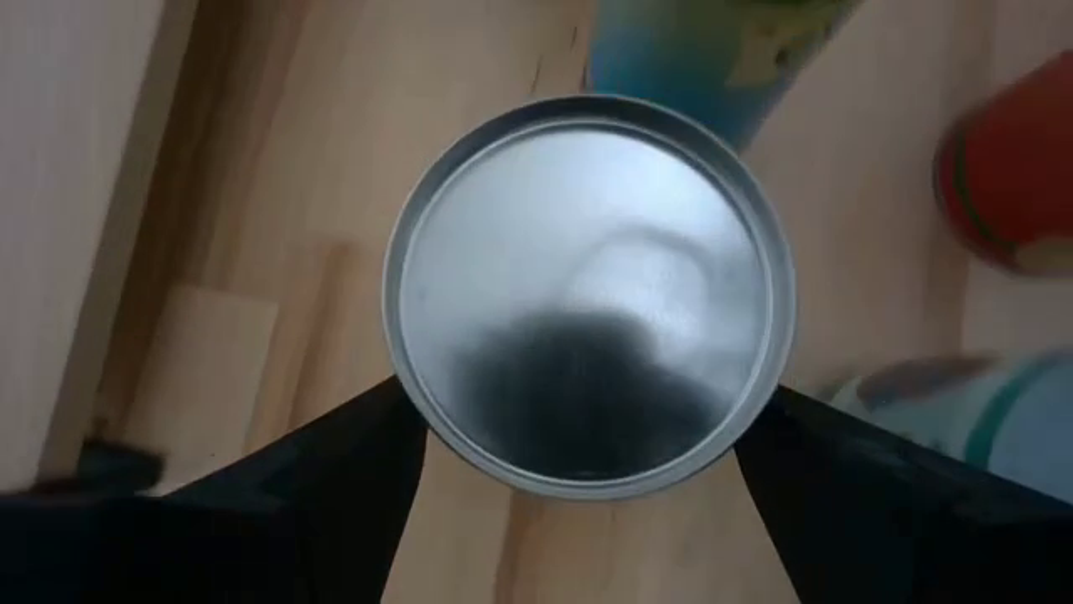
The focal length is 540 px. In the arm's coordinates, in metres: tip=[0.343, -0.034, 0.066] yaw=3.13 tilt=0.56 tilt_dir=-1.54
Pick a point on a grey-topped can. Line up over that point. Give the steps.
Grey-topped can: at (590, 269)
Going straight down, the gripper lands at: (590, 402)
Gap right in the image ≈ 0.000 m
Gap up in the image ≈ 0.020 m
Image right, in the arm's axes = (cos(yaw), sin(yaw)) = (cos(3.13), sin(3.13)) = (-1.000, 0.012)
Image up, in the arm's axes = (-sin(yaw), cos(yaw)) = (-0.012, -1.000)
Move = gap right × image right + gap up × image up = 0.000 × (-1.000, 0.012) + 0.020 × (-0.012, -1.000) = (0.000, -0.020) m
Target = tip + move = (0.343, -0.034) + (0.000, -0.020) = (0.343, -0.054) m
Distance to move = √(0.000² + (-0.020)²) = 0.02000 m
Lined up already (within 0.02 m)? 0.02000 ≥ 0.02, so no
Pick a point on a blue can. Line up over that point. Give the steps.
Blue can: at (698, 56)
Going straight down, the gripper lands at: (590, 402)
Gap right in the image ≈ 0.025 m
Gap up in the image ≈ 0.074 m
Image right, in the arm's axes = (cos(yaw), sin(yaw)) = (cos(3.13), sin(3.13)) = (-1.000, 0.012)
Image up, in the arm's axes = (-sin(yaw), cos(yaw)) = (-0.012, -1.000)
Move = gap right × image right + gap up × image up = 0.025 × (-1.000, 0.012) + 0.074 × (-0.012, -1.000) = (-0.026, -0.074) m
Target = tip + move = (0.343, -0.034) + (-0.026, -0.074) = (0.317, -0.108) m
Distance to move = √((-0.026)² + (-0.074)²) = 0.078 m
Lined up already (within 0.02 m)? 0.078 ≥ 0.02, so no
